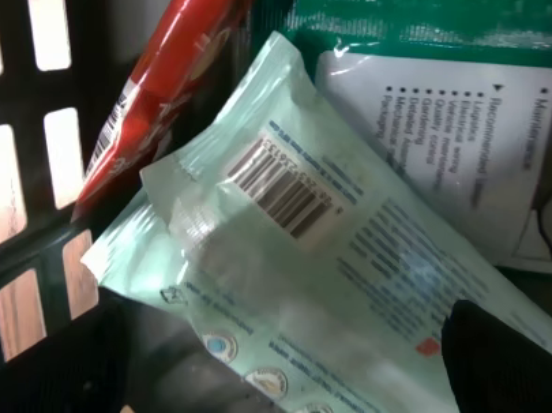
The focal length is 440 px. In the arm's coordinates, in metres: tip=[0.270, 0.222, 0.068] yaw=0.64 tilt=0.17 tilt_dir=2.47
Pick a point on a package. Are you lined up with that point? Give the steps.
Package: pixel (277, 240)
Spot straight below the gripper: (284, 258)
Offset right in the picture ~ -0.002 m
Offset up in the picture ~ 0.005 m
Picture right, in the arm's axes = (cos(yaw), sin(yaw)) = (cos(0.64), sin(0.64)) = (0.802, 0.597)
Picture up, in the arm's axes = (-sin(yaw), cos(yaw)) = (-0.597, 0.802)
Move = offset right * picture right + offset up * picture up = -0.002 * (0.802, 0.597) + 0.005 * (-0.597, 0.802) = (-0.005, 0.003) m
Goal = tip + move = (0.270, 0.222) + (-0.005, 0.003) = (0.265, 0.225) m
Length of the move = sqrt((-0.005)**2 + 0.003**2) = 0.006 m
Lined up (within 0.02 m)? 0.006 < 0.02, so yes
